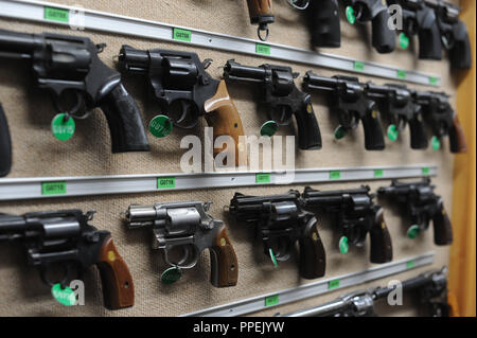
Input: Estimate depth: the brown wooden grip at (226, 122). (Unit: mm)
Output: 1037 mm
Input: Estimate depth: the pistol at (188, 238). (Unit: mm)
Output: 1015 mm
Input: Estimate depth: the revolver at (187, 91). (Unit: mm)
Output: 1005 mm
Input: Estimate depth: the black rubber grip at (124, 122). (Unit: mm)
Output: 942 mm
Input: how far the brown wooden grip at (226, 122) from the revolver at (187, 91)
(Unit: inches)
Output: 2.8 in
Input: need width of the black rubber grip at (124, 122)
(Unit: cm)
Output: 4.0 cm
